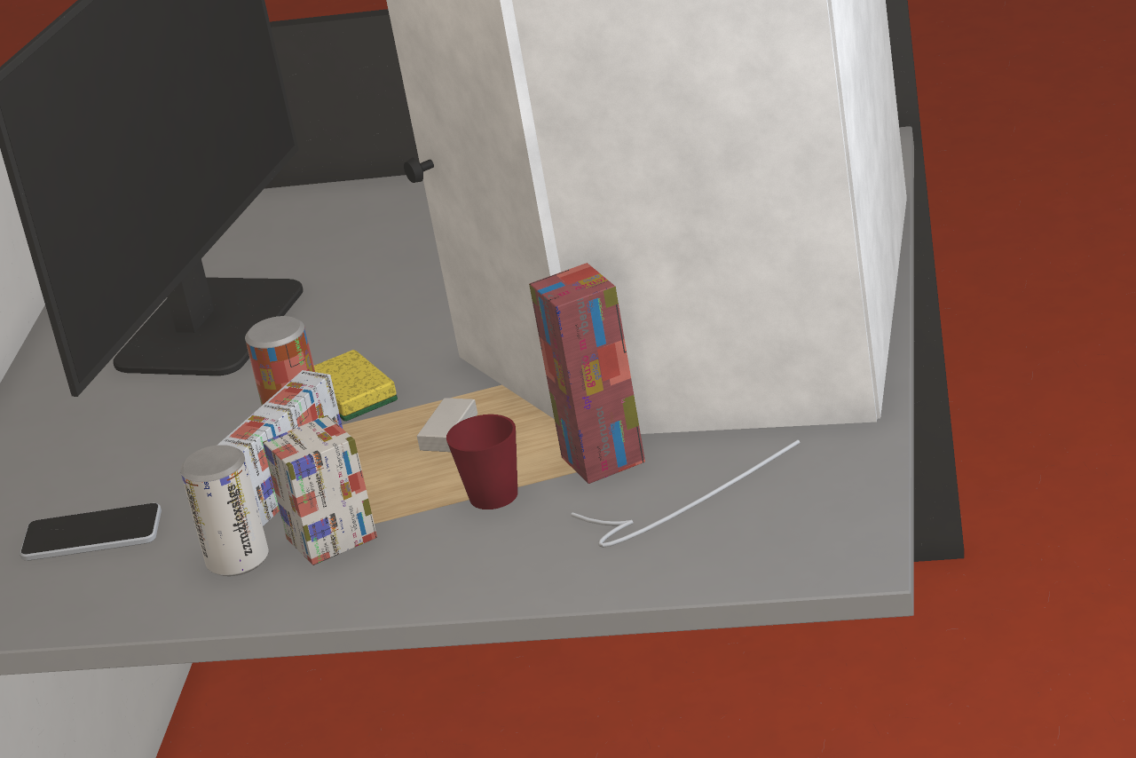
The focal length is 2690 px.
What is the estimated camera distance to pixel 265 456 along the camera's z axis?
2.805m

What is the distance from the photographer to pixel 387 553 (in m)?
2.735

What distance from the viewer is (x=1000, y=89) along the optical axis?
5.048 metres

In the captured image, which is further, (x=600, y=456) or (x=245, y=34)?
(x=245, y=34)

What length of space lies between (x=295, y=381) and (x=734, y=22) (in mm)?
638

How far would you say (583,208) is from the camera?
8.959 feet

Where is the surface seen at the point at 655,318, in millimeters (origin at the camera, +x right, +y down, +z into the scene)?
(90, -63, 2783)

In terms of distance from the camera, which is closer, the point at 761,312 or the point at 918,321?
the point at 761,312

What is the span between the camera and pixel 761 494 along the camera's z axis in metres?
2.719

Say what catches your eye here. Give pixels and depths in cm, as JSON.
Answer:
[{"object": "block", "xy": [445, 422], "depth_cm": 290.4}]

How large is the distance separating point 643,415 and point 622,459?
7.3cm

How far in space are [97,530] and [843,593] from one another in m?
0.819

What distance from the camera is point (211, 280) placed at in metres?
3.323

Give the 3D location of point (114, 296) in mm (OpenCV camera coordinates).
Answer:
(-508, -92, 3010)

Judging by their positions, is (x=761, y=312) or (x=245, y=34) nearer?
(x=761, y=312)

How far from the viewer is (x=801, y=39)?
2.598 m

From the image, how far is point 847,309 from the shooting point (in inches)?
107.93

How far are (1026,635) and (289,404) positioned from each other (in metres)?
1.193
